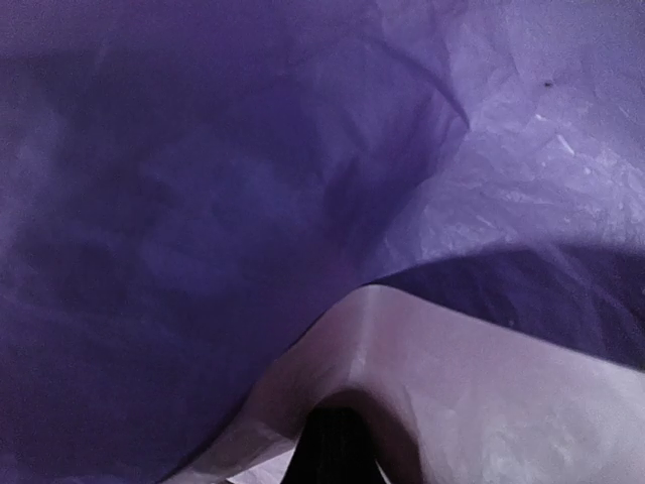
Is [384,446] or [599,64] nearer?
[599,64]

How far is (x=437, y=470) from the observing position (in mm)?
72

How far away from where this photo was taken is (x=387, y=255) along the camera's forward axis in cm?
7.8

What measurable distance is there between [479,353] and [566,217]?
3.5 centimetres

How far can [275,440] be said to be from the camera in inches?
3.34

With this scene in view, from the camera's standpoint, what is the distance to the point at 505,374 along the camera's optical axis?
6.5cm

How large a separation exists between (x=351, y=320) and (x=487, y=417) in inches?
1.64

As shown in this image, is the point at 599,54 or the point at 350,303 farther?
the point at 350,303

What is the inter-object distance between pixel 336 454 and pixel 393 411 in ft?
0.064

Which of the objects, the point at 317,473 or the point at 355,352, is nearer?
the point at 317,473

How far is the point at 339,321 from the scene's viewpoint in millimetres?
82

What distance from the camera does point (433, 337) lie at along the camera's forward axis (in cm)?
7.3

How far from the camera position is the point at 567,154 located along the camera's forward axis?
0.046 metres

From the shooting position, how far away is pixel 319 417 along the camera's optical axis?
0.083 meters

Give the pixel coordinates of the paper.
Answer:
[202, 202]

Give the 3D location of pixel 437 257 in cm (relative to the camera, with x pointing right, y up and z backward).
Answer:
(2.4, -0.4, -7.0)

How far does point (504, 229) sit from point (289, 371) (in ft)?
0.195

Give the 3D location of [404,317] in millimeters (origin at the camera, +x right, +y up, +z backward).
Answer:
(18, -18, -77)
